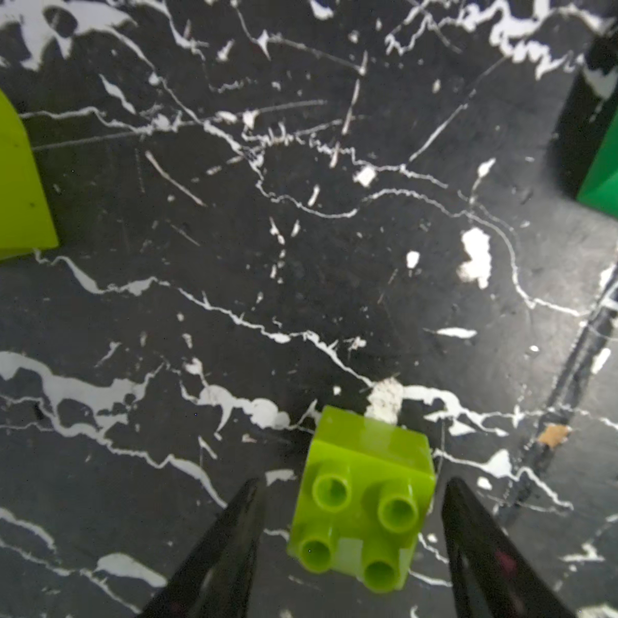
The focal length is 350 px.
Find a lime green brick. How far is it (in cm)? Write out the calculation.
Location: (370, 479)
Opposite edges: (301, 483), (423, 520)
Size in the image = √((423 - 301)² + (520 - 483)²) = 127 px
Real size ≈ 3.0 cm
Distance from the camera = focal length · real size / size in the image = 350 · 3.0 / 127 = 8.3 cm
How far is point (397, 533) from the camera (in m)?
0.080
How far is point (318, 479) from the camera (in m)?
0.080
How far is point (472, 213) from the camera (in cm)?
9.1
